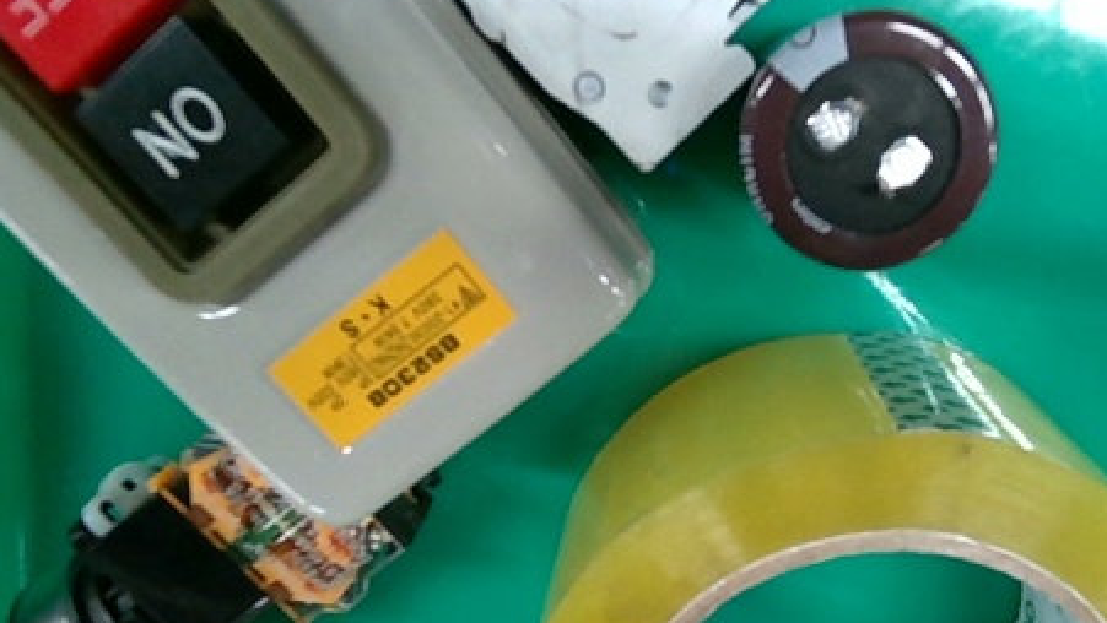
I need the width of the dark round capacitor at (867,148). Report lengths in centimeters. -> Something like 3.0 cm.
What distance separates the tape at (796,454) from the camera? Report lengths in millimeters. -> Looks like 129 mm.
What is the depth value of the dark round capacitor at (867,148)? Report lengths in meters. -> Looks like 0.111 m.
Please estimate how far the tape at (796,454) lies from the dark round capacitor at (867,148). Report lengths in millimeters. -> Somewhere around 41 mm.
